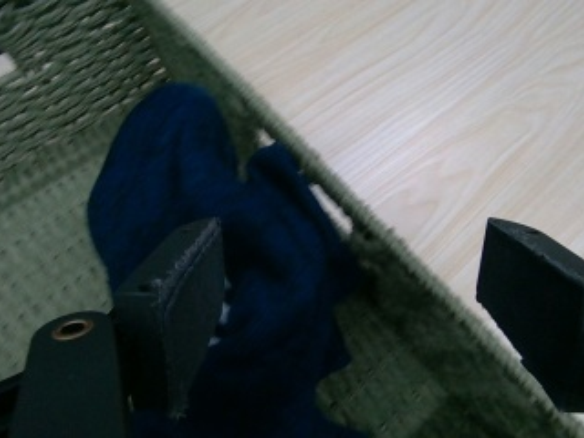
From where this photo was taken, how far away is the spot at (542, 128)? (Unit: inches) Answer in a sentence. Relative to the camera, the spot at (542, 128) sits at a depth of 12.6 in.
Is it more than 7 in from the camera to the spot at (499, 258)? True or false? False
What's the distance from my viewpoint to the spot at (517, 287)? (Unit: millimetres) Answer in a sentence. The spot at (517, 287) sits 85 mm from the camera.
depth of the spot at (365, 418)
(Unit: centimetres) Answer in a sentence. The spot at (365, 418) has a depth from the camera of 23.6 cm.
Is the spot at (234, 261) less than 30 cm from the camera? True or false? True
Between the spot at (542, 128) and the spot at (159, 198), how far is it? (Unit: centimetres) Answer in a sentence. The actual distance between the spot at (159, 198) and the spot at (542, 128) is close to 31.3 cm.
